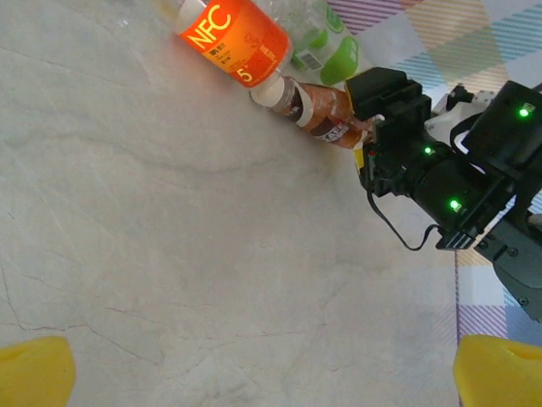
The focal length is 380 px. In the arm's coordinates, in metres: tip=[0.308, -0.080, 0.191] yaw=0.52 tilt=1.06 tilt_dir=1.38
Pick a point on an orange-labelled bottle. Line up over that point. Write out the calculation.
Orange-labelled bottle: at (237, 31)
Going straight down, the gripper lands at: (16, 336)
Gap right in the image ≈ 0.100 m
Gap up in the image ≈ 0.221 m
Image right, in the arm's axes = (cos(yaw), sin(yaw)) = (cos(0.52), sin(0.52)) = (0.868, 0.497)
Image up, in the arm's axes = (-sin(yaw), cos(yaw)) = (-0.497, 0.868)
Move = gap right × image right + gap up × image up = 0.100 × (0.868, 0.497) + 0.221 × (-0.497, 0.868) = (-0.023, 0.242) m
Goal = tip + move = (0.308, -0.080) + (-0.023, 0.242) = (0.285, 0.162) m
Length of the move = √((-0.023)² + 0.242²) = 0.243 m
Lined up before moving (within 0.02 m)? 0.243 ≥ 0.02, so no
